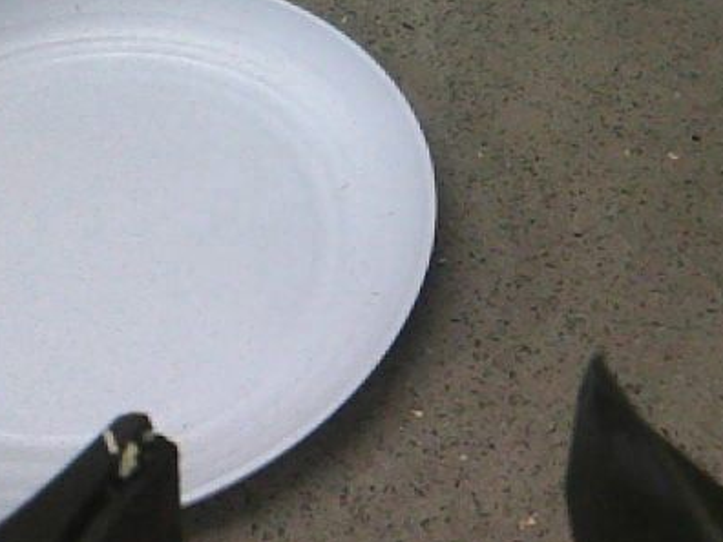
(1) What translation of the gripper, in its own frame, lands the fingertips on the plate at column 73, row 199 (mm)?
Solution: left 102 millimetres, then down 33 millimetres, then forward 203 millimetres
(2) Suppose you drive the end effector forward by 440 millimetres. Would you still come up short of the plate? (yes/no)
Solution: no
